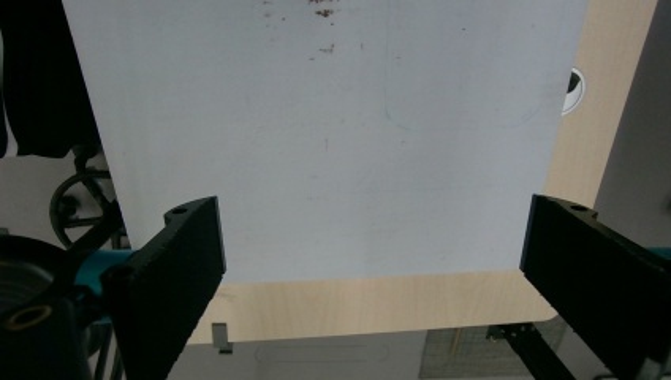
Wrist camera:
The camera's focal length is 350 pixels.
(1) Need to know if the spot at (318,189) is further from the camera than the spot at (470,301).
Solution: no
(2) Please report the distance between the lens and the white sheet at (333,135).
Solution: Around 37.6 cm.
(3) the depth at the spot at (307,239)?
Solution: That's 42.5 cm.
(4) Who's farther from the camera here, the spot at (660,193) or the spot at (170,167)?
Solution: My answer is the spot at (660,193).
